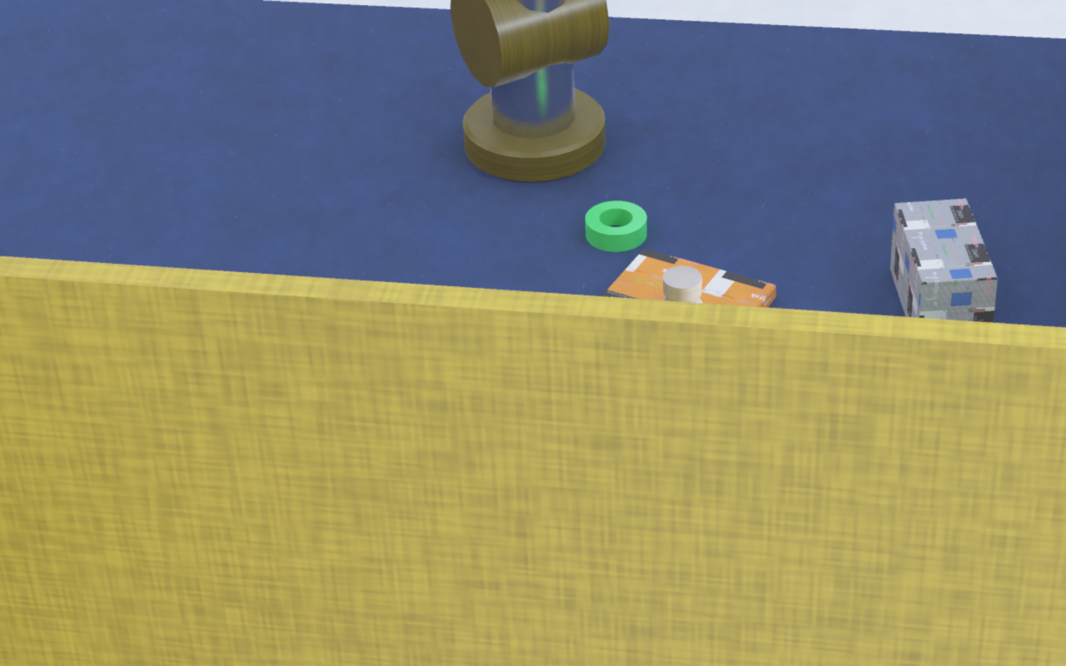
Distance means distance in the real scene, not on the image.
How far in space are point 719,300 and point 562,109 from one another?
0.989 feet

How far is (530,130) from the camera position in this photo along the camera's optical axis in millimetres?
2233

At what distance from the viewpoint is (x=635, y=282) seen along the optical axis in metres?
2.07

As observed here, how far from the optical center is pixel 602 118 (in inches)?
89.21

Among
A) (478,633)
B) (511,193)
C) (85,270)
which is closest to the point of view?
(85,270)

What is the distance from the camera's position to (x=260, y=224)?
7.209 ft

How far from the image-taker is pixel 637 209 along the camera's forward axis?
84.97 inches

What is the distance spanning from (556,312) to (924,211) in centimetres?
80.4

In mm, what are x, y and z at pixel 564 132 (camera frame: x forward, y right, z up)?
(2244, 31, 197)

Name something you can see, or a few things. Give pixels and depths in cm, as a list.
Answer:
- box (942, 262): 197.4 cm

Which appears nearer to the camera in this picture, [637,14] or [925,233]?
[925,233]

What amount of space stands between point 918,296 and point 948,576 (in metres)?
0.62

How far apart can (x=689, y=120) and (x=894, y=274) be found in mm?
341

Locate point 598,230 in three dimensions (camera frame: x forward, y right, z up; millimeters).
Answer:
(2132, 61, 96)

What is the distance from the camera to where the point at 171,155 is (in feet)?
7.56

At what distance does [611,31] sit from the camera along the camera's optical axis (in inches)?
97.45

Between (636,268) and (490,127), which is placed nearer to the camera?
(636,268)

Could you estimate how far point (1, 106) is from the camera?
2397 mm
